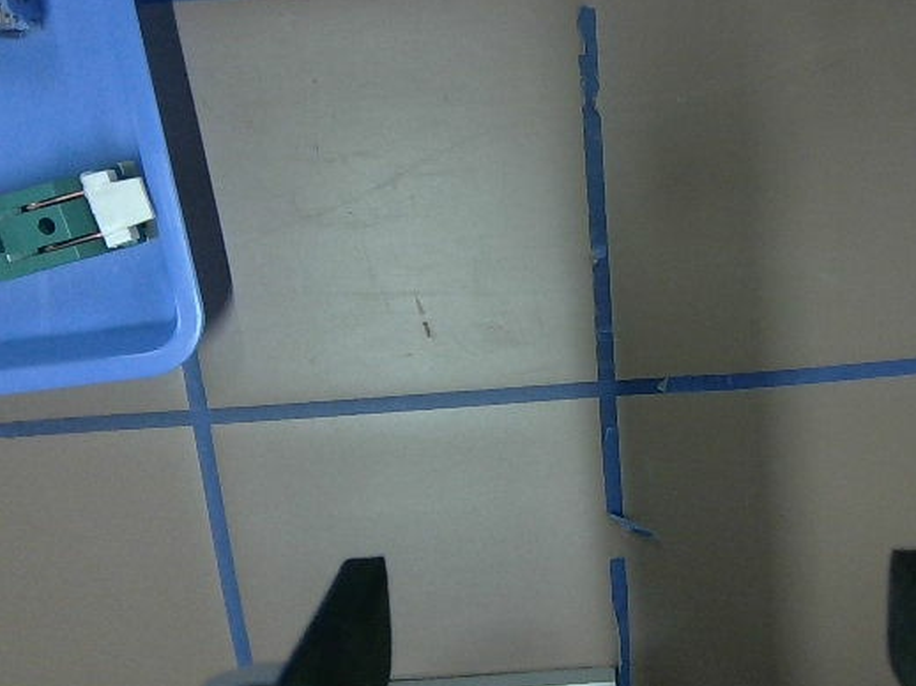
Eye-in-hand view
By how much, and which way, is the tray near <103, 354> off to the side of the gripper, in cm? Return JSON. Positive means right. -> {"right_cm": -27.1}
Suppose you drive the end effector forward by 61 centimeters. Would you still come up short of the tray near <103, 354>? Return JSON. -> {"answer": false}
